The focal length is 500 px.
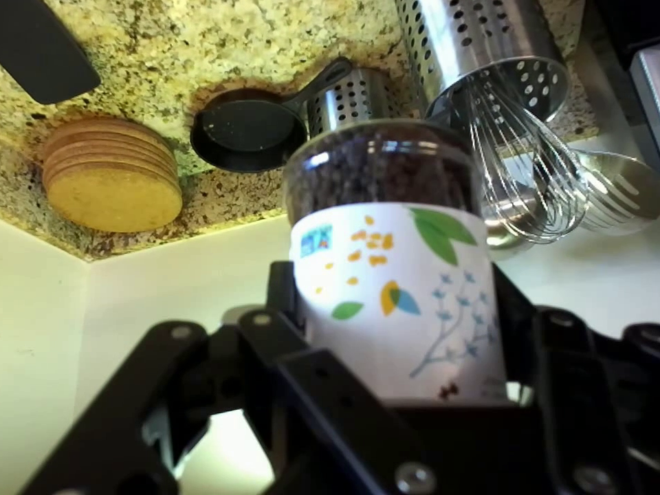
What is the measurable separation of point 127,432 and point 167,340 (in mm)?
28

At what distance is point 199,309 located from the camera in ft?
2.378

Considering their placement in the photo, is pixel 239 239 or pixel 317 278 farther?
pixel 239 239

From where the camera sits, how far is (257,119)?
2.217 ft

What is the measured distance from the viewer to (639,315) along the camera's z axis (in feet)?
1.808

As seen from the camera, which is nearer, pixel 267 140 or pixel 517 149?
pixel 517 149

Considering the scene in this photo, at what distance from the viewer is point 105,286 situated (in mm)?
795

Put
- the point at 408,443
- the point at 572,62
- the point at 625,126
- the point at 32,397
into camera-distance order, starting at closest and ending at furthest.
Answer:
the point at 408,443 < the point at 625,126 < the point at 572,62 < the point at 32,397

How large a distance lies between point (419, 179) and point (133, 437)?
0.096 metres

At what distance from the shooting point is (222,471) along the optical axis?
0.651 m

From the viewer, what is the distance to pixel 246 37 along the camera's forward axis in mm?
577

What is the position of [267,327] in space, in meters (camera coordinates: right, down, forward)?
(-0.015, 0.019, 0.119)

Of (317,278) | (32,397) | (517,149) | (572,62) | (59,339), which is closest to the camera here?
(317,278)

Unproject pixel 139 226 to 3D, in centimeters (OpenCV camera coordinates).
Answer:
(-29.7, -3.3, 76.6)

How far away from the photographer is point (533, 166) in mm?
480

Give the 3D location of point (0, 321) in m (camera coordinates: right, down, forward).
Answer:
(-0.440, 0.099, 0.644)

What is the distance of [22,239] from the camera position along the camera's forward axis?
70.8 centimetres

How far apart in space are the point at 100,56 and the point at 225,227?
0.953 feet

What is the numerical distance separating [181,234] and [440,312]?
0.698m

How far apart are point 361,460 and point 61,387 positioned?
0.787 meters

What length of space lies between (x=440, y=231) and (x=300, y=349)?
0.051 metres

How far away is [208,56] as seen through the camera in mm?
595
